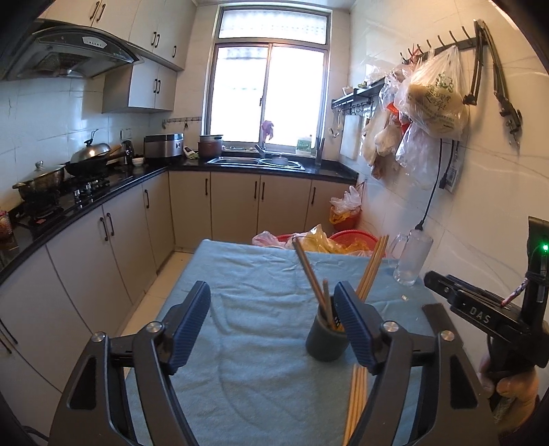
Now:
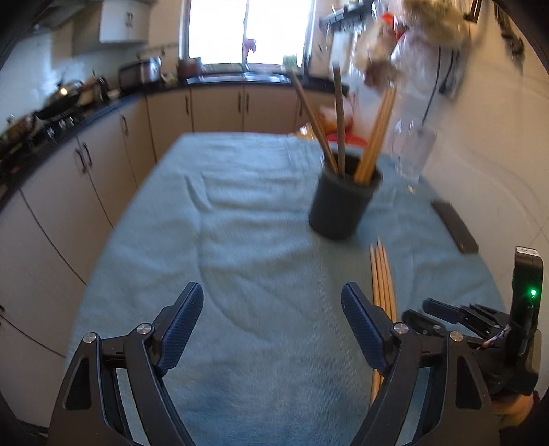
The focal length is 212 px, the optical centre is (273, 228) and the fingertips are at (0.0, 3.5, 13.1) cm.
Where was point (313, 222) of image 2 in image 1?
[308, 348]
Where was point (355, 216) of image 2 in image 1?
[341, 348]
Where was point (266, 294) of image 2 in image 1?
[268, 402]
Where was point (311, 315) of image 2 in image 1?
[298, 417]
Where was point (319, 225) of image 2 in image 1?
[313, 352]
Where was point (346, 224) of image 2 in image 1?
[334, 352]
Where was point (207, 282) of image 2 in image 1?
[225, 391]
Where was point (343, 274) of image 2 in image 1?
[328, 389]
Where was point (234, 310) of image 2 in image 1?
[244, 411]
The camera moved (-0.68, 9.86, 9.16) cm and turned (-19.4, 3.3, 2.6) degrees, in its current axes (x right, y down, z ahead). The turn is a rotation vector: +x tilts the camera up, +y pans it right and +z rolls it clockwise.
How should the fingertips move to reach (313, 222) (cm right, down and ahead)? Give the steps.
Same point in image 1: (308, 348)
Lens distortion: too large to triangulate
Depth ≈ 29.3 cm
Right of the camera = (x - centre x) · depth / focal length = (313 - 273) · 29.3 / 212 = 5.5 cm
Down from the camera = (y - centre y) · depth / focal length = (222 - 228) · 29.3 / 212 = -0.8 cm
From the fingertips = (right, down, depth) - fingertips = (5.5, -0.8, 29.3) - (0.0, 3.5, 13.1) = (5.5, -4.3, 16.2) cm
Would closing now pinch that exact spot? no
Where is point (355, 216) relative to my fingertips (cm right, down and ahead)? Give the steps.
Same point in image 1: (341, 348)
Lens distortion: too large to triangulate
Depth ≈ 25.9 cm
Right of the camera ≈ 10.8 cm
Down from the camera ≈ -1.5 cm
From the fingertips = (right, down, depth) - fingertips = (10.8, -1.5, 25.9) - (0.0, 3.5, 13.1) = (10.8, -5.0, 12.8) cm
Would closing now pinch that exact spot? no
